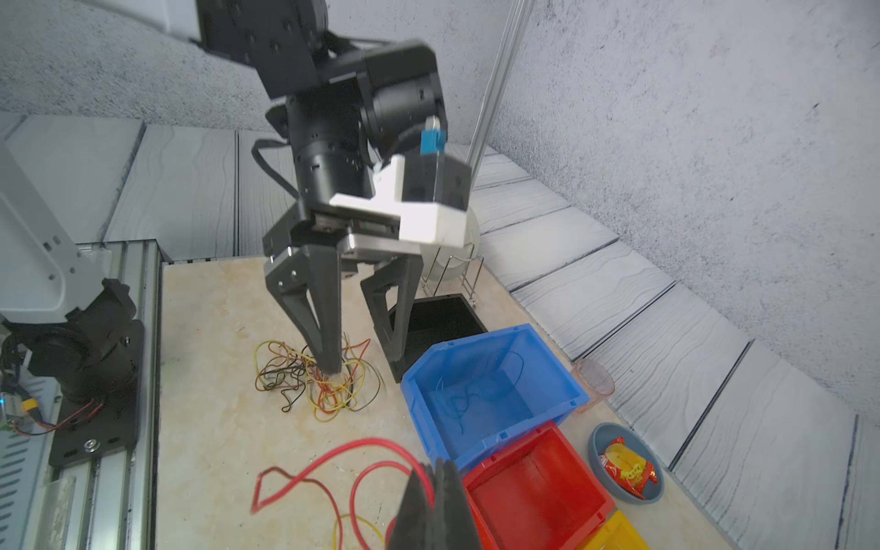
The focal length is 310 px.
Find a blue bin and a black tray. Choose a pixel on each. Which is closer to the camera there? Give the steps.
Blue bin: at (487, 384), depth ~ 55.9 cm
Black tray: at (444, 319), depth ~ 62.8 cm
Depths: 55.9 < 62.8
Answer: blue bin
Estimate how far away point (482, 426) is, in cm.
50.1
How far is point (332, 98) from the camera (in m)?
0.209
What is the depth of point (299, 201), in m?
0.198
